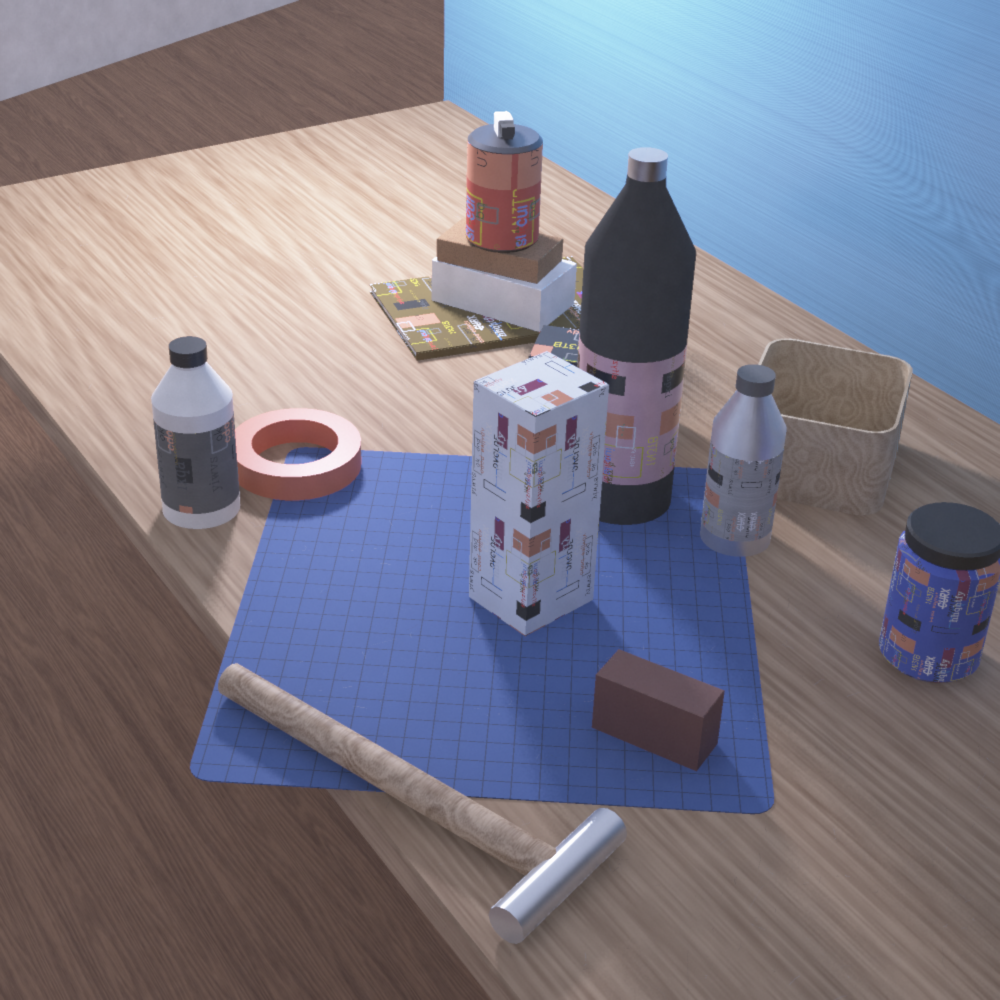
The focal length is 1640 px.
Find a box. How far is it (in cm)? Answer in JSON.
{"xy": [536, 490], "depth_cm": 118.2}
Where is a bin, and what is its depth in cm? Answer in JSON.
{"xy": [842, 399], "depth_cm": 151.0}
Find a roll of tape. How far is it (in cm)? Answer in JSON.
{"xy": [297, 475], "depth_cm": 138.9}
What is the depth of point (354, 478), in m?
1.430
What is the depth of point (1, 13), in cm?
380.4
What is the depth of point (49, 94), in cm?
393.4
